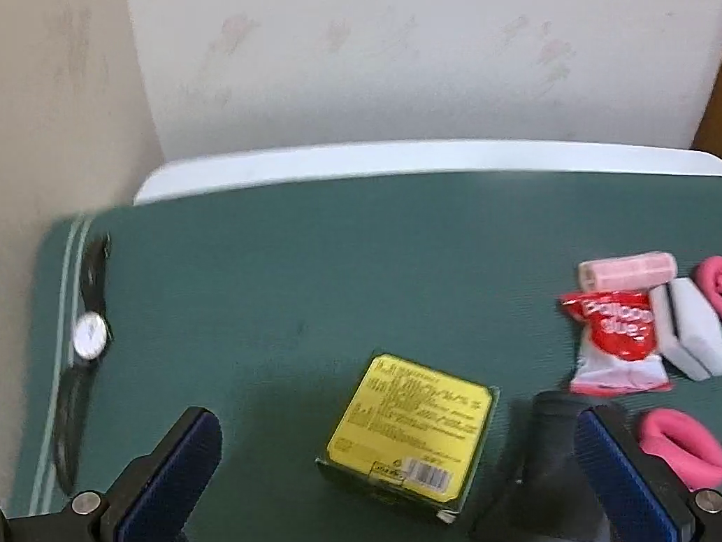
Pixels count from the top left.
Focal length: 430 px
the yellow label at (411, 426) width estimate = 59 mm
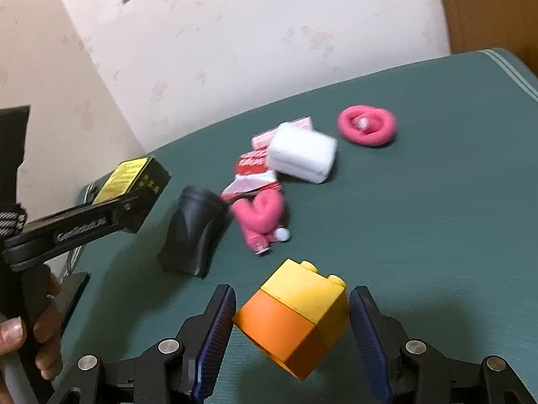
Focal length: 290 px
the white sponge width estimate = 60 mm
